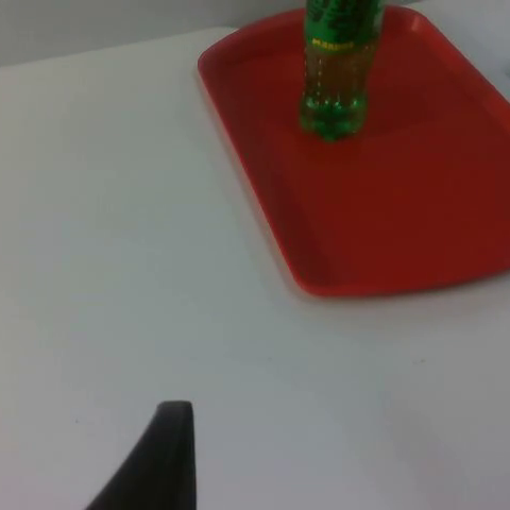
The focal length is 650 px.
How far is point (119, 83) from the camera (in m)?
0.693
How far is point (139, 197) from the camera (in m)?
0.579
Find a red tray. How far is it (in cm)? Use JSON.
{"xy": [429, 201], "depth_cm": 54.9}
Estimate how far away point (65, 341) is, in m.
0.485
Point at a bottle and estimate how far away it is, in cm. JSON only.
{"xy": [341, 27], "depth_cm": 51.1}
